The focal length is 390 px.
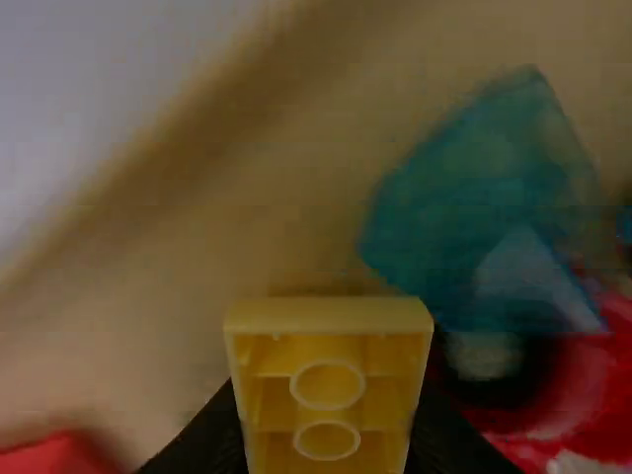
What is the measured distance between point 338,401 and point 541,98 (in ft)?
0.22

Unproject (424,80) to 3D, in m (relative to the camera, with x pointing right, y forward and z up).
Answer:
(0.017, 0.066, 0.028)

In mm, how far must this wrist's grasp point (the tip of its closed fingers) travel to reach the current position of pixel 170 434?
44

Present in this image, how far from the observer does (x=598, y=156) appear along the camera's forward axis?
3.24 inches

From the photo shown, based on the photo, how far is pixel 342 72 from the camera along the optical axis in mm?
63

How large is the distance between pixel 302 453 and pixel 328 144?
0.191 feet

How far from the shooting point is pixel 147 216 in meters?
0.07

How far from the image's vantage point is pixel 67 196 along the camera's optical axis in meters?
0.07

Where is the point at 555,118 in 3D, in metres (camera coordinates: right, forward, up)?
(0.045, 0.075, 0.024)

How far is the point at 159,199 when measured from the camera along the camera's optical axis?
68 mm

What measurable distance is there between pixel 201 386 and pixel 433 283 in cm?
6.1

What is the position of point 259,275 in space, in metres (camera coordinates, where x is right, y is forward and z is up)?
(-0.014, 0.081, -0.007)

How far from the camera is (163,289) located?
0.08 meters

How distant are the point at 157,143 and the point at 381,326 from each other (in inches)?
1.86

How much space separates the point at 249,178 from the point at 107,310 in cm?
4.1

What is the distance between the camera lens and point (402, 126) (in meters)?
0.07

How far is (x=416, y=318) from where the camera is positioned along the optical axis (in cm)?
6.3

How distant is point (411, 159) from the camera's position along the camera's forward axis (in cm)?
7.4

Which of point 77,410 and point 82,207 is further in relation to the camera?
point 77,410

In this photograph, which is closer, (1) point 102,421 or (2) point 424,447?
(2) point 424,447

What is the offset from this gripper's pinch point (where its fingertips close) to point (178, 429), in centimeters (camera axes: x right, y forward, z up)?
(-3.9, 0.6, -1.5)

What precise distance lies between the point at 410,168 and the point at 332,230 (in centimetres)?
2.0

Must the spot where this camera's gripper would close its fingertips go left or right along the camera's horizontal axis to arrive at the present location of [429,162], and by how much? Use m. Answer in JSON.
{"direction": "right", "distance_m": 0.019}

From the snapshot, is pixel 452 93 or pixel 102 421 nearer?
pixel 452 93
